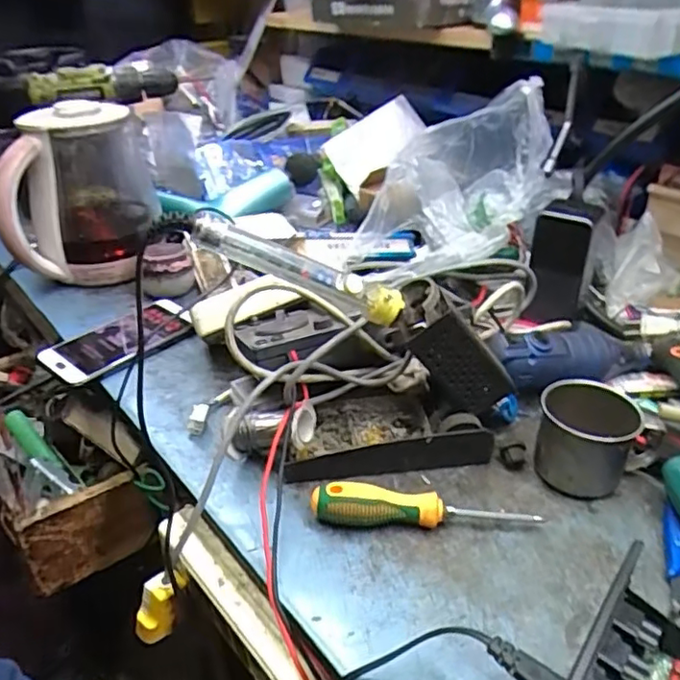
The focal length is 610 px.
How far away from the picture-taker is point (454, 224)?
0.60m

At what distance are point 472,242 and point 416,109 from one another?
1.567ft

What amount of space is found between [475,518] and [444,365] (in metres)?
0.11

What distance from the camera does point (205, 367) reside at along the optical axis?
0.60m

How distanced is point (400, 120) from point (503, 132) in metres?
0.36

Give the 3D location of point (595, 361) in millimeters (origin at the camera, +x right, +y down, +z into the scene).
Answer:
(222, 19, 533)

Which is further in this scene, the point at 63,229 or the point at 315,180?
the point at 315,180

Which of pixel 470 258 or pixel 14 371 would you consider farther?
pixel 14 371

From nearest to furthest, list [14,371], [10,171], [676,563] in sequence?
[676,563] → [10,171] → [14,371]

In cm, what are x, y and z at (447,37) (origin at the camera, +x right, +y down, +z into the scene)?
(13.3, -37.5, 76.1)

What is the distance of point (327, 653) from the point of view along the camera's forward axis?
35.2 centimetres

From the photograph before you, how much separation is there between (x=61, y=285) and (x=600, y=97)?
69.6cm

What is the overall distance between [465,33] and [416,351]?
0.51 metres

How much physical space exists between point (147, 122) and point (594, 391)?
0.80 meters

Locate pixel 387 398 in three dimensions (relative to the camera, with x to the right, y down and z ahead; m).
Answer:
(0.040, 0.049, 0.516)

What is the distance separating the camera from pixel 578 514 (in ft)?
1.44

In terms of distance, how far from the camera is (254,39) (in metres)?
1.16

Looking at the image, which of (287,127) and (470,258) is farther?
(287,127)

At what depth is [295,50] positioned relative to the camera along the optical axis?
108.5 cm

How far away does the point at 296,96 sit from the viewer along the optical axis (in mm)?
1125

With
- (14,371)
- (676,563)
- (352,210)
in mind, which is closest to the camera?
(676,563)

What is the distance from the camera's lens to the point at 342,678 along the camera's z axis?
0.34 m

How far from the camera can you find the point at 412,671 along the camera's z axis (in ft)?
1.12
